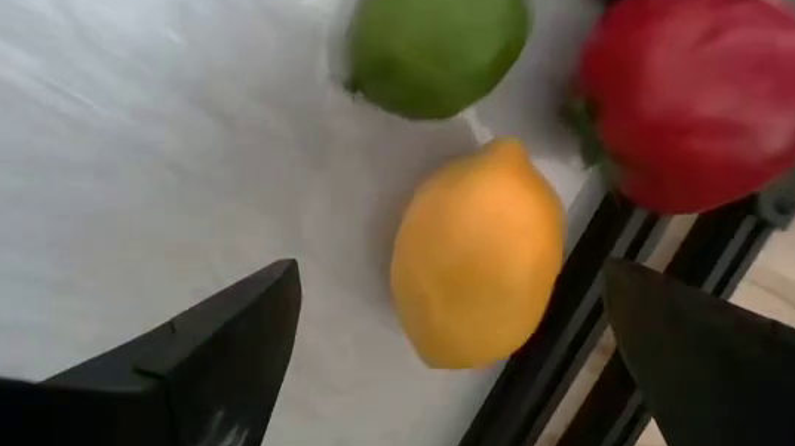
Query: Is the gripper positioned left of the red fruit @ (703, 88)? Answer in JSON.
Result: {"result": true}
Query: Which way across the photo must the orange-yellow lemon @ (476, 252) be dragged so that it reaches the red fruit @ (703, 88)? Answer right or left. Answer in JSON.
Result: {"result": "right"}
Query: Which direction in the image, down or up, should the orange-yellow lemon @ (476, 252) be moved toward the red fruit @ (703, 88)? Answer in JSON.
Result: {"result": "up"}
